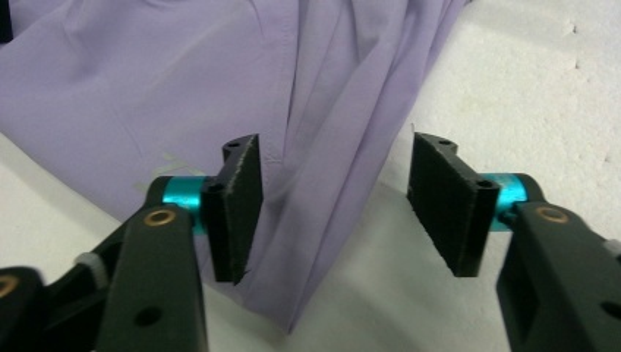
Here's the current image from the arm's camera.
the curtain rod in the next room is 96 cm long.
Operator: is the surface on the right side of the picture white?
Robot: yes, it's white
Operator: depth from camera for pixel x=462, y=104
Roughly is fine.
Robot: The camera depth at pixel x=462, y=104 is 12 cm.
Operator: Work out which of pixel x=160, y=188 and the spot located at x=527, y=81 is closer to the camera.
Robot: Of pixel x=160, y=188 and the spot located at x=527, y=81, nearest the camera position is pixel x=160, y=188.
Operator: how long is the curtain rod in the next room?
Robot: the curtain rod is 96 cm long.
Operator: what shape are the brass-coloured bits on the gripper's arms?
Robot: round, like little rings
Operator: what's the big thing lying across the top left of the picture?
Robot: a piece of purple fabric
